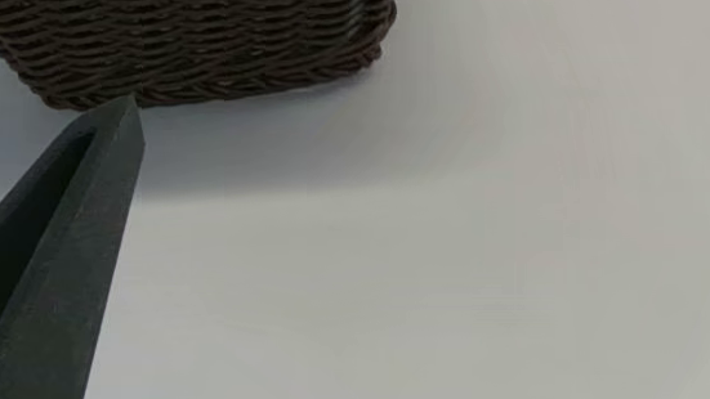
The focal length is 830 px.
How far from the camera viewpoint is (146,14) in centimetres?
27.9

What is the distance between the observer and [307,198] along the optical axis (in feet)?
0.913

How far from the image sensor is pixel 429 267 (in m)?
0.254

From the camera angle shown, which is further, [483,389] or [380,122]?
[380,122]

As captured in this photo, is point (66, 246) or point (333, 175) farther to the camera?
point (333, 175)

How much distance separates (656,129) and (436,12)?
11.4 centimetres

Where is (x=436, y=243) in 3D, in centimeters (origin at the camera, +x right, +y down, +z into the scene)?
(2.6, 1.4, 26.0)

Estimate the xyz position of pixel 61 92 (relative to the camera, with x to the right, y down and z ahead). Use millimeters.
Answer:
(-108, -40, 310)

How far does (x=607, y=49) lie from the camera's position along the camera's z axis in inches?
13.24

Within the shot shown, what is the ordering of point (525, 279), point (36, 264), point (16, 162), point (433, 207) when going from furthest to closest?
point (16, 162) > point (433, 207) > point (525, 279) > point (36, 264)

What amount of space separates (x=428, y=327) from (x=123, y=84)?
0.490 ft

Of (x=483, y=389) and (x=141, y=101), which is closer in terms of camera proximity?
(x=483, y=389)

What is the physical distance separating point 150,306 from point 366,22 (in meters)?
0.129

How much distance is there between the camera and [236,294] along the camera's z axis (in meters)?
0.250

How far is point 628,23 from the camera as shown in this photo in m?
0.351

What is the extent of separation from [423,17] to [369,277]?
152 millimetres

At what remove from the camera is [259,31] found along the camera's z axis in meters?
0.292

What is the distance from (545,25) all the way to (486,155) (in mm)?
93

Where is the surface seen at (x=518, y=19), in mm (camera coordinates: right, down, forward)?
(72, -79, 356)

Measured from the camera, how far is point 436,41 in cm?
34.6

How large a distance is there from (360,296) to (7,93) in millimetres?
178

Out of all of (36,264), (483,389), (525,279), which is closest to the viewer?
(36,264)

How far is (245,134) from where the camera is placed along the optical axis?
30.5 cm
